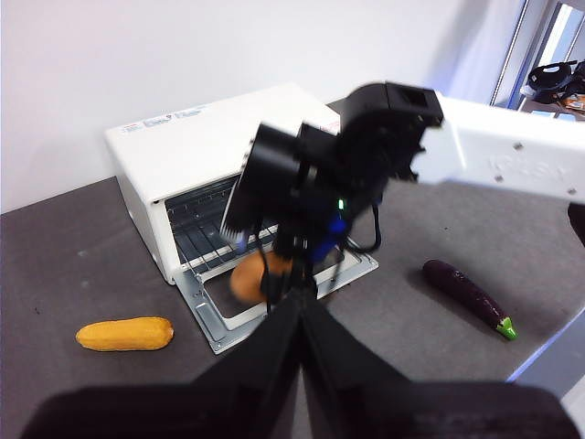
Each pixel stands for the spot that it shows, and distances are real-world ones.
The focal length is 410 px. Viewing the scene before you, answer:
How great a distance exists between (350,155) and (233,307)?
1.274 ft

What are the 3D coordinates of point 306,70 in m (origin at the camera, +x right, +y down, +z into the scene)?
(0.019, -0.376, 1.047)

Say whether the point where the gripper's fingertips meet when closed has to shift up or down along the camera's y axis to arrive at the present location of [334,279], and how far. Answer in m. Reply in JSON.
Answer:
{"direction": "down", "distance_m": 0.063}

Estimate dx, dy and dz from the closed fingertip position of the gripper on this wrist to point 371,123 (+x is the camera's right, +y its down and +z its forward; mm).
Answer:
(56, -106, 206)

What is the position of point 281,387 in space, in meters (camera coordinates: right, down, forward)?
(-0.004, 0.036, 0.090)

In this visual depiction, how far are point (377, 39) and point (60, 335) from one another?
3.313 feet

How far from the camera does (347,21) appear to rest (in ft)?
3.40

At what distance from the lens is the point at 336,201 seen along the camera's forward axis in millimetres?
385

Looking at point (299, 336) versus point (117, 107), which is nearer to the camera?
point (299, 336)

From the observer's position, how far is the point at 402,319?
25.40 inches

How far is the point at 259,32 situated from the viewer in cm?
90.6

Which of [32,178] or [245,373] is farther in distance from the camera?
[32,178]

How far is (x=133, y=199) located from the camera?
0.62 meters

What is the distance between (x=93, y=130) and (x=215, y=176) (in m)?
0.40

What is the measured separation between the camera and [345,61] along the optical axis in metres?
1.11

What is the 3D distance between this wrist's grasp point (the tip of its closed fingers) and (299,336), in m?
0.01

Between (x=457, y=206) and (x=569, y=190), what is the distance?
1.641 feet

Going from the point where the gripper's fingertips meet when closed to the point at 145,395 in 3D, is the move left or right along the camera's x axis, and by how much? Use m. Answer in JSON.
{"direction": "left", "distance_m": 0.021}

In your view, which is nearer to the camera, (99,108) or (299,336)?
(299,336)

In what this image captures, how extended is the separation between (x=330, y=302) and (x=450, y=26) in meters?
1.05

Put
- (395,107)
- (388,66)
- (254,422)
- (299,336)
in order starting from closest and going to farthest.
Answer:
(254,422)
(299,336)
(395,107)
(388,66)

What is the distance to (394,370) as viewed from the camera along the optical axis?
8.1 centimetres

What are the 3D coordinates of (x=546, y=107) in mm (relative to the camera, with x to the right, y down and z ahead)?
(1056, -483, 1785)

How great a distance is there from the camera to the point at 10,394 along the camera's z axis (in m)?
0.55

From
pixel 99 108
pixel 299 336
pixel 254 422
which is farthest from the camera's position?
pixel 99 108

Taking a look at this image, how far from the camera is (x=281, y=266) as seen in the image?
18.75 inches

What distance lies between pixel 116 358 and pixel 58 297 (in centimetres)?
16.3
